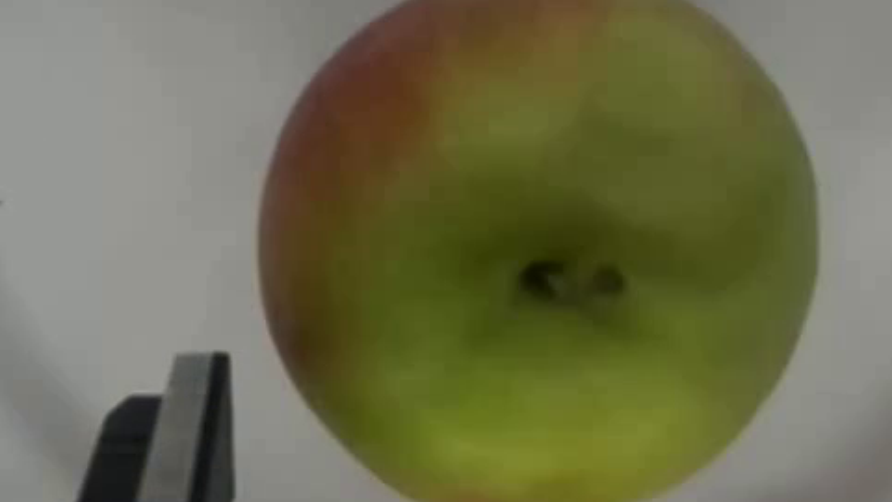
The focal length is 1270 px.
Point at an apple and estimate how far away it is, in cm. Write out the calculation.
Location: (541, 201)
Edge pixels: (259, 247), (816, 247)
Size in pixels = 816 - 259 = 557 px
Physical size ≈ 6.4 cm
Depth = focal length × physical size / size in pixels = 1270 × 6.4 / 557 = 14.6 cm
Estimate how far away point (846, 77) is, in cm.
19.2
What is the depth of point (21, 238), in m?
0.21
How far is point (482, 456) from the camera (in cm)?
14.4
